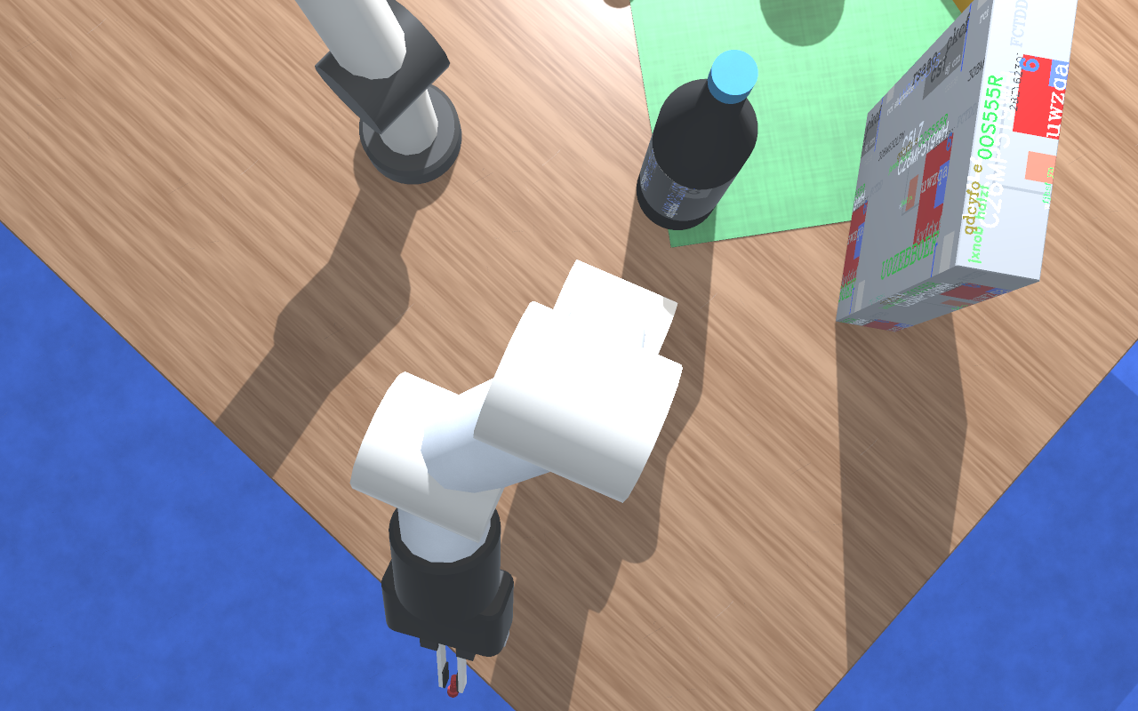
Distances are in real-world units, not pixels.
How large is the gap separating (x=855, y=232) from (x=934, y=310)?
140 millimetres

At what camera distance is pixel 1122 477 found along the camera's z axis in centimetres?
179.2

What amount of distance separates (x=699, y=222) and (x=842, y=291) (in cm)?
14.5

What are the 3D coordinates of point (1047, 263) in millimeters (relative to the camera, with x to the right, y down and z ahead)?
(444, -85, 973)

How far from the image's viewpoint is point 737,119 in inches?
28.96

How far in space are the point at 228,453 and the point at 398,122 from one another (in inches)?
42.49

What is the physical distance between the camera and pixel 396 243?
3.159ft

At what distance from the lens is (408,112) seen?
0.832 meters

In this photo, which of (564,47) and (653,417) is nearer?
(653,417)

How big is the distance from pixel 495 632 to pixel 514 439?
0.861 feet

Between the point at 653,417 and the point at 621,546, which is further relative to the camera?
the point at 621,546

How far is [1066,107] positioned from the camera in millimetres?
988

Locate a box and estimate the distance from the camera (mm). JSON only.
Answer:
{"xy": [960, 168], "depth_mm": 702}

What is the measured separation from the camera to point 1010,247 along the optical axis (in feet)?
2.232

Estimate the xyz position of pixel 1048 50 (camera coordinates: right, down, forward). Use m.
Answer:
(0.317, -0.202, 0.693)

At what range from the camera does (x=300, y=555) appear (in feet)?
5.751

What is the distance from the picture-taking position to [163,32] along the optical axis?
977mm

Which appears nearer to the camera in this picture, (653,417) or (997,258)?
(653,417)
